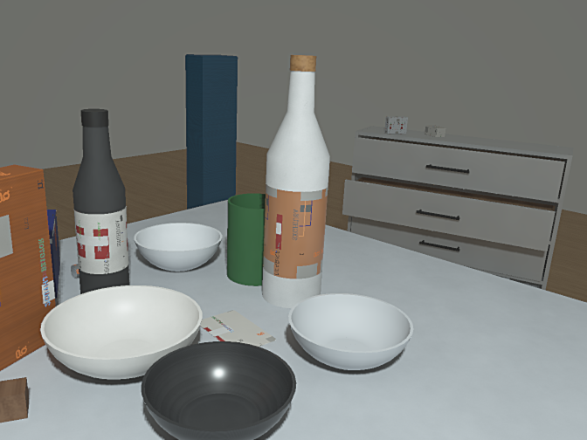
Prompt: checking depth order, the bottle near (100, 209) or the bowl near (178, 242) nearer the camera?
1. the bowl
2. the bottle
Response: 2

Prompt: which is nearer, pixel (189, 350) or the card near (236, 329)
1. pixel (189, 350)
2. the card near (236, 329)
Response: 1

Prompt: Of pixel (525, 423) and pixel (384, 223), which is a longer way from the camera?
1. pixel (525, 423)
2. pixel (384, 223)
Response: 2

